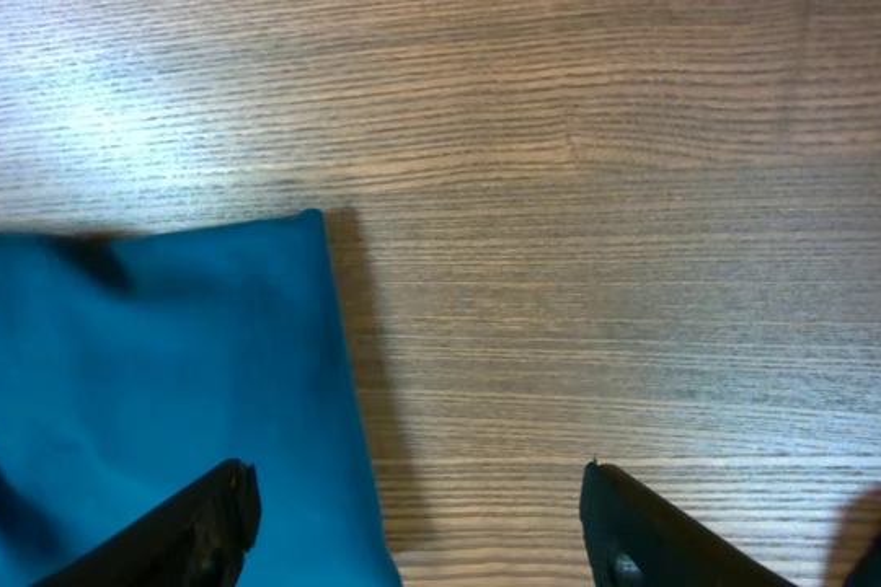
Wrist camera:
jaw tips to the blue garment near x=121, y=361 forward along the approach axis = 4 inches
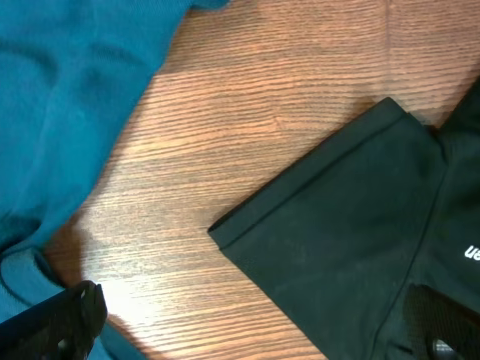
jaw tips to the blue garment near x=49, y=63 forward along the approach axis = 5 inches
